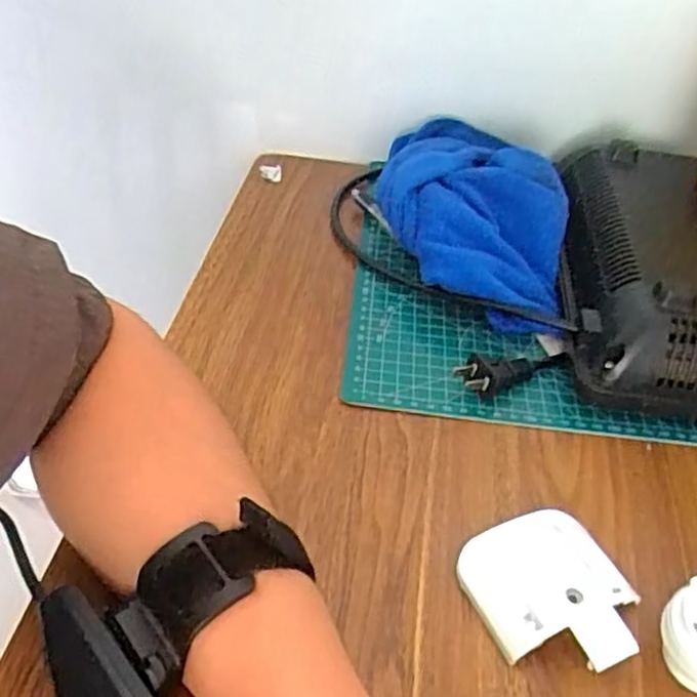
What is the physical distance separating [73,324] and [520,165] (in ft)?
1.081

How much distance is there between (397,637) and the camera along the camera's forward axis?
12.67 inches

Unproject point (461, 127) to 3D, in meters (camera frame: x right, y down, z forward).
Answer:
(0.094, -0.184, 0.594)

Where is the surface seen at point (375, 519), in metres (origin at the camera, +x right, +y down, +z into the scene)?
(0.014, 0.088, 0.366)

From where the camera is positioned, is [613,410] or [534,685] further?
[613,410]

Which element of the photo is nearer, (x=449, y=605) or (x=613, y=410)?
(x=449, y=605)

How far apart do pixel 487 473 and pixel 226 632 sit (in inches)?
7.30

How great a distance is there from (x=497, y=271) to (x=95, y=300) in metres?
0.259

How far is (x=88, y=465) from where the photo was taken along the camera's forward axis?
0.297 metres

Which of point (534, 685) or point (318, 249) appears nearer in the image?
point (534, 685)

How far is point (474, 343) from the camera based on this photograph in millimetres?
469

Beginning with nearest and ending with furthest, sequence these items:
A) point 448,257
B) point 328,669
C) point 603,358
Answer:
point 328,669 < point 603,358 < point 448,257

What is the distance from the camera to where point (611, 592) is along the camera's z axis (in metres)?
0.327

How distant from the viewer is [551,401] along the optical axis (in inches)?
17.08

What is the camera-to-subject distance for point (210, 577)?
0.882 feet

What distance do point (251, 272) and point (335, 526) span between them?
0.213m

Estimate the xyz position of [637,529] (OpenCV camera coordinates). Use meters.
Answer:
(0.153, 0.096, 0.379)

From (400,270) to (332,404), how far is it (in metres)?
0.137

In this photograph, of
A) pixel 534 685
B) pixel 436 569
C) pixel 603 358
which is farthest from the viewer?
pixel 603 358

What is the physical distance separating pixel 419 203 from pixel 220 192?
0.501m

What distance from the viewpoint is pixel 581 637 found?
1.013 ft

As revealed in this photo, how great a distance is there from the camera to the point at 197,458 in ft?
0.998

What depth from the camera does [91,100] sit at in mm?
877
